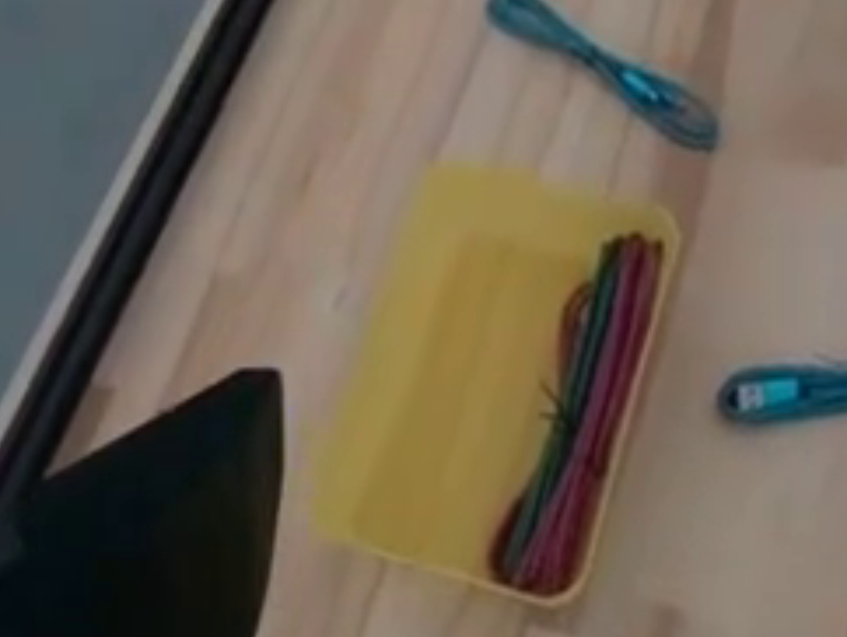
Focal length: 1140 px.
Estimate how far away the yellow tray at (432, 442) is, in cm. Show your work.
Physical span ≈ 20.4 cm
Opposite edges: (436, 569), (553, 188)
Span in the image = √((553 − 436)² + (569 − 188)²) = 399 px
Distance from the camera = focal length × physical span ÷ span in the image = 1140 × 20.4 ÷ 399 = 58.3 cm
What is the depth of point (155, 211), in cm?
61.5
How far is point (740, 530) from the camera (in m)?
0.522
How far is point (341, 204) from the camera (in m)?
0.613
